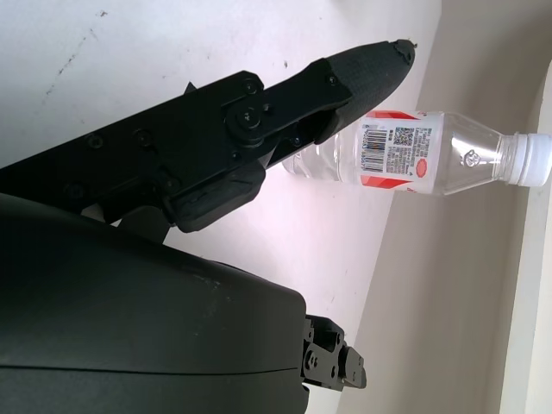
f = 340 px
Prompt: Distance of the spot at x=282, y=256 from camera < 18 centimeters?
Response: No.

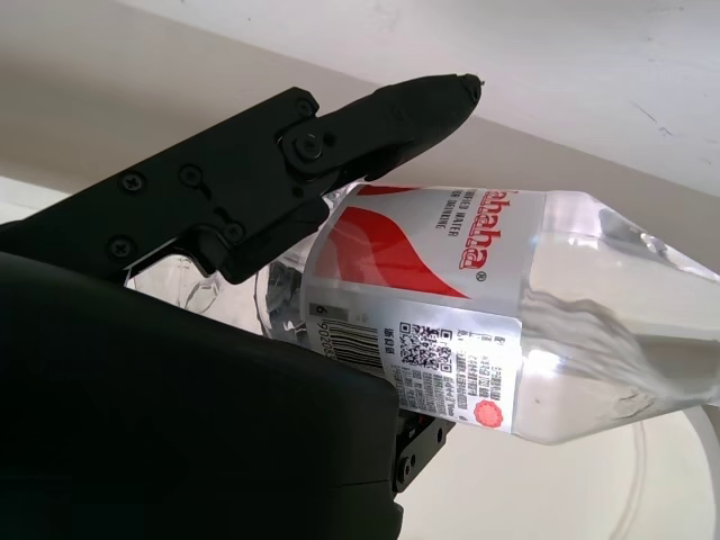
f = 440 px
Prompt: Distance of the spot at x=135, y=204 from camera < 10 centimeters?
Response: Yes.

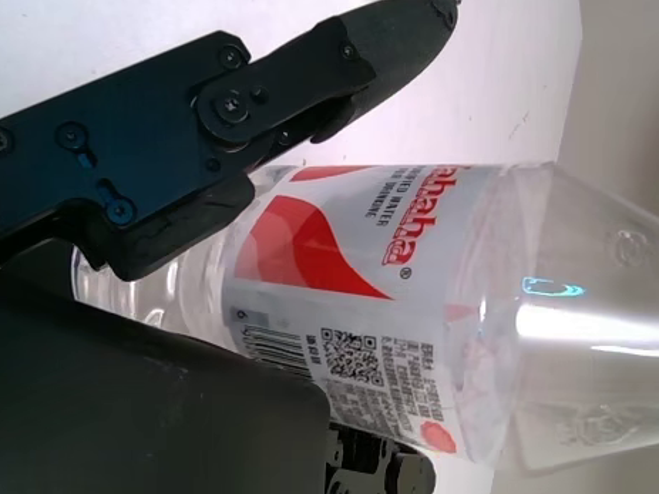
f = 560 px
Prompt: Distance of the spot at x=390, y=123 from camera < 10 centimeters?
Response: No.

